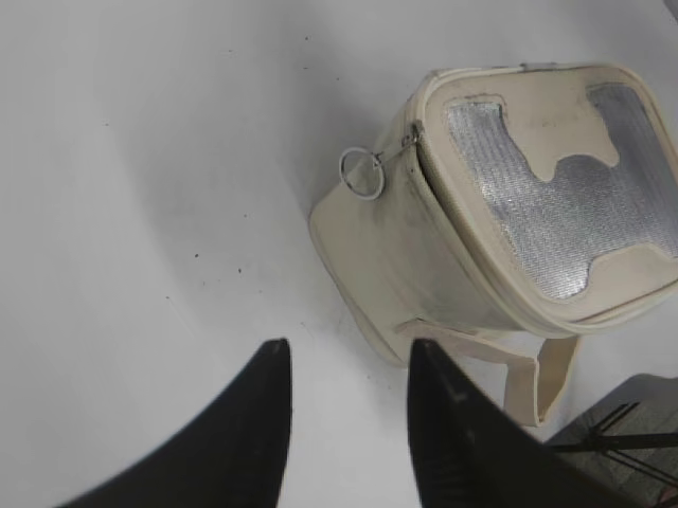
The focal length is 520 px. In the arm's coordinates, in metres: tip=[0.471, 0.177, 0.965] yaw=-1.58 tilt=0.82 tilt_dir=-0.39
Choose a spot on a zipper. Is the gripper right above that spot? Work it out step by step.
Zipper: at (421, 143)
Where the gripper would land: (211, 421)
Offset right in the image ≈ 0.063 m
Offset up in the image ≈ 0.120 m
Image right, in the arm's axes = (cos(yaw), sin(yaw)) = (cos(-1.58), sin(-1.58)) = (-0.009, -1.000)
Image up, in the arm's axes = (-sin(yaw), cos(yaw)) = (1.000, -0.009)
Move = offset right · image right + offset up · image up = 0.063 · (-0.009, -1.000) + 0.120 · (1.000, -0.009) = (0.119, -0.064) m
New position = tip + move = (0.471, 0.177) + (0.119, -0.064) = (0.590, 0.113) m
Distance to move = √(0.119² + (-0.064)²) = 0.135 m
Lined up (within 0.02 m)? 0.135 ≥ 0.02, so no
